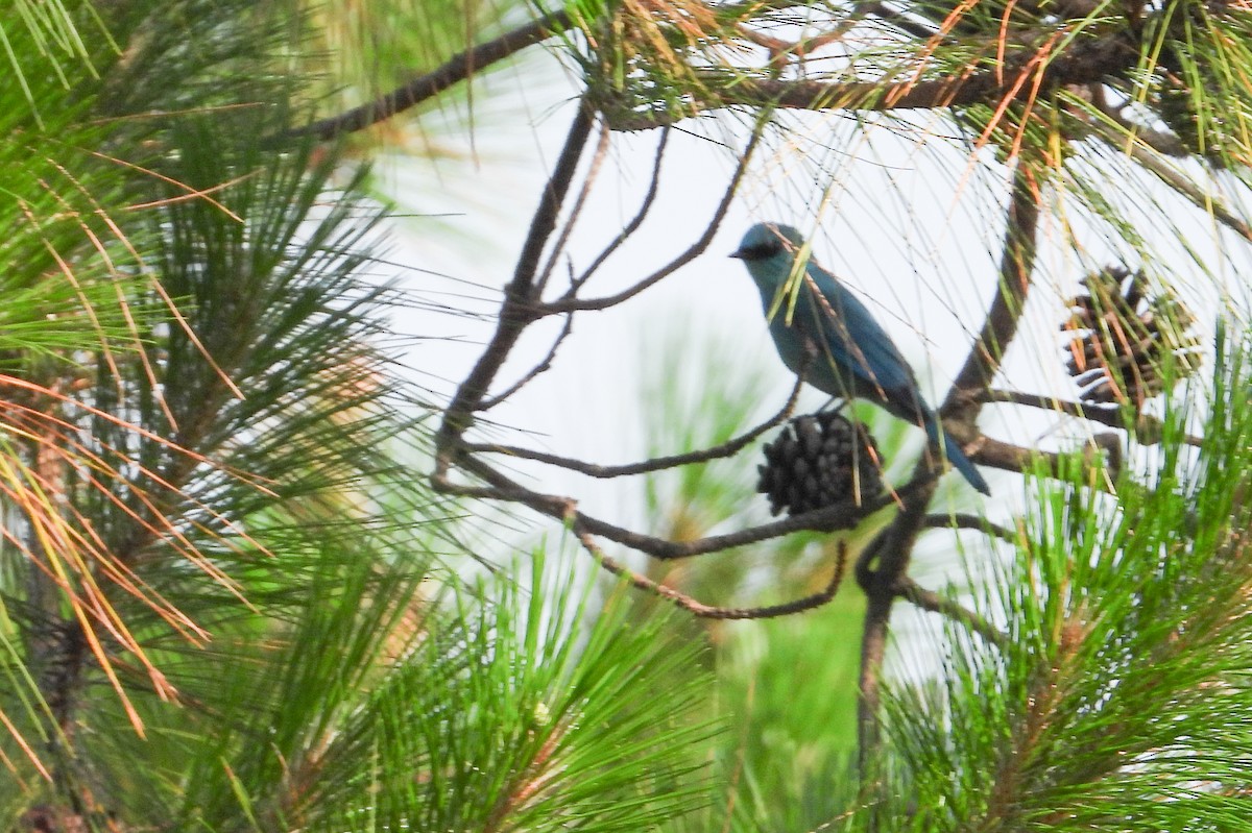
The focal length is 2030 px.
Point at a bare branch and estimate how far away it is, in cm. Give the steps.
Pixel: (664, 545)
Opposite edges: (431, 482), (922, 489)
Apparent size = √((922 - 431)² + (489 - 482)²) = 491 px
True size ≈ 23.5 cm
Depth = focal length × true size / apparent size = 2030 × 23.5 / 491 = 97.2 cm
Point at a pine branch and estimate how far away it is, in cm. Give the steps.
Pixel: (433, 80)
Opposite edges: (270, 143), (569, 18)
Apparent size = √((569 - 270)² + (143 - 18)²) = 324 px
True size ≈ 16.0 cm
Depth = focal length × true size / apparent size = 2030 × 16.0 / 324 = 100.2 cm
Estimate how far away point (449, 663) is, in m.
0.75
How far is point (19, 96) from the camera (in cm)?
69.9
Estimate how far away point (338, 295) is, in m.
0.83
